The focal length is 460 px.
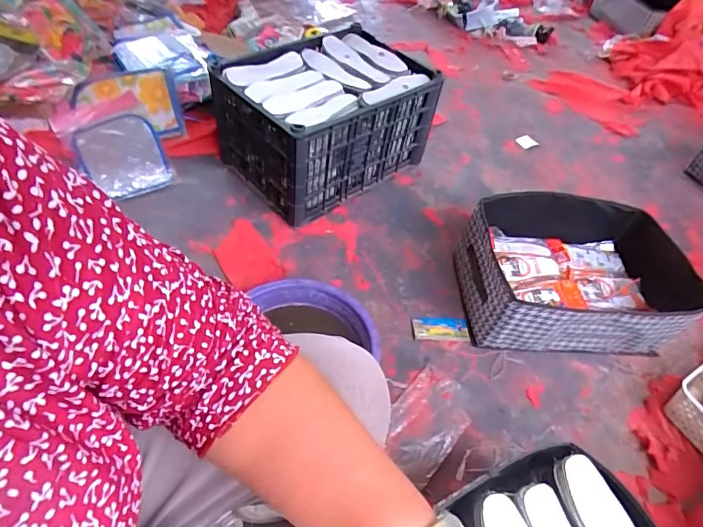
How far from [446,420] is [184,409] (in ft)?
2.151

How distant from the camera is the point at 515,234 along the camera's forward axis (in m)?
1.139

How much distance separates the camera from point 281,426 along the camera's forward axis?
0.967ft

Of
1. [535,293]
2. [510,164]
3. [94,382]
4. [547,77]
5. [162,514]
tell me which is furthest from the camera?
[547,77]

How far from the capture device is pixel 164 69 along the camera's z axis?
4.818ft

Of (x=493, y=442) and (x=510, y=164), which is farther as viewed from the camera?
(x=510, y=164)

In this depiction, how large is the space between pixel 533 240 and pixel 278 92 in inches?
28.64

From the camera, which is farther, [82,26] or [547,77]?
[547,77]

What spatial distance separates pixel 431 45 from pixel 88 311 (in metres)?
2.128

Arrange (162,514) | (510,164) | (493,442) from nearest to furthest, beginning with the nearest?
(162,514), (493,442), (510,164)

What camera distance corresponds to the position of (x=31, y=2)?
1.529 m

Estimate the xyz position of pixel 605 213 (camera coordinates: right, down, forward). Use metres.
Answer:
(0.603, -0.119, 1.091)

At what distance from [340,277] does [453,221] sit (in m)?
0.366

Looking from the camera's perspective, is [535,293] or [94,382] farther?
[535,293]

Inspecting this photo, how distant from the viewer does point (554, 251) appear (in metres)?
1.112

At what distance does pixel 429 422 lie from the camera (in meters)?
0.865

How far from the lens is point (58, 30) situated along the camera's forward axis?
4.943 ft

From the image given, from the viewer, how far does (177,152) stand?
140.4 centimetres

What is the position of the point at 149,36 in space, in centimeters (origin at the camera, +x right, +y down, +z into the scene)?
(-70.4, -79.1, 160.0)

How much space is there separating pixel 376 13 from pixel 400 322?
6.357ft

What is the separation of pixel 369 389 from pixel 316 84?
98.6 centimetres

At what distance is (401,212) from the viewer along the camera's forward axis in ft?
4.137

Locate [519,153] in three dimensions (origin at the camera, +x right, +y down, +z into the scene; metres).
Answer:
(0.563, -0.368, 1.538)
